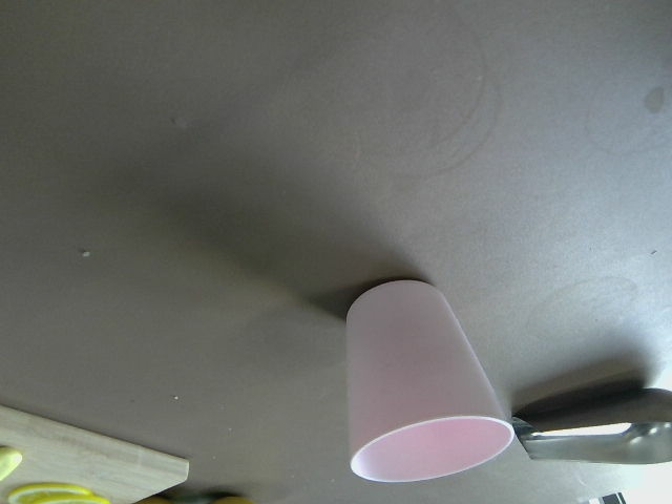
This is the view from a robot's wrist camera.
1. Which one is closer to the lens, pixel <479, 446> or pixel <459, 305>, in this image?
Pixel <479, 446>.
2. For this image, determine the depth of pixel <113, 244>.
8.5in.
3. Does pixel <334, 408> lie farther from the camera than pixel <372, 205>?
Yes.
